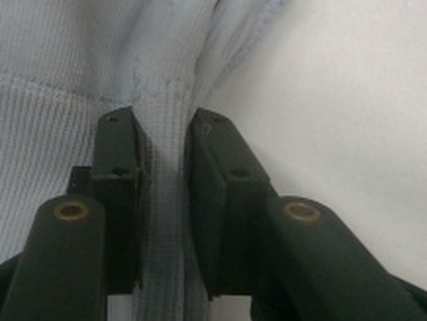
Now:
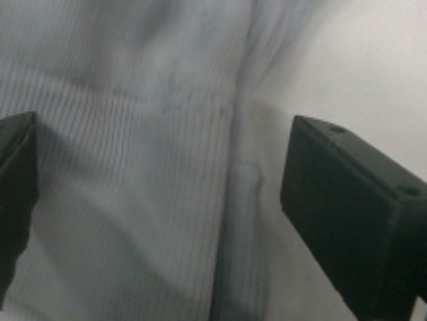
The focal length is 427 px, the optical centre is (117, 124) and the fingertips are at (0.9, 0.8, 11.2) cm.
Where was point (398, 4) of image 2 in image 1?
[351, 22]
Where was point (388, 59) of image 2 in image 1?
[341, 72]
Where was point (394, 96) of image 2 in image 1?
[345, 108]
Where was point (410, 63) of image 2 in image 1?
[360, 77]
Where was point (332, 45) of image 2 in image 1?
[291, 57]
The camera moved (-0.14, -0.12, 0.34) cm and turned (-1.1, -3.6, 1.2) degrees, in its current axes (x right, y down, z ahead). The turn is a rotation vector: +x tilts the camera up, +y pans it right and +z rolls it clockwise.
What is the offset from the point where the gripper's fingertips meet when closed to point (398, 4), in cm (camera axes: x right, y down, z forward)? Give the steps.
In image 1: (351, 22)
Lens distortion: small, but the shift is too small to rely on once the turn is undone
Depth by eye ≈ 13.0 cm
Right of the camera = (x − centre x) × depth / focal length = (398 − 117) × 13.0 / 427 = 8.6 cm
Down from the camera = (y − centre y) × depth / focal length = (4 − 124) × 13.0 / 427 = -3.7 cm
Offset = (right, down, depth) − fingertips = (8.6, -3.7, 13.0) − (0.9, 0.8, 11.2) = (7.7, -4.5, 1.8) cm
If I closed now, would that point be between the fingertips? no
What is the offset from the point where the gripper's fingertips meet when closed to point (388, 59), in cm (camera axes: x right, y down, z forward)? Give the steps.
In image 1: (341, 72)
Lens distortion: small, but the shift is too small to rely on once the turn is undone
Depth by eye ≈ 12.6 cm
Right of the camera = (x − centre x) × depth / focal length = (388 − 117) × 12.6 / 427 = 8.0 cm
Down from the camera = (y − centre y) × depth / focal length = (59 − 124) × 12.6 / 427 = -1.9 cm
Offset = (right, down, depth) − fingertips = (8.0, -1.9, 12.6) − (0.9, 0.8, 11.2) = (7.1, -2.7, 1.4) cm
If I closed now, would that point be between the fingertips? no
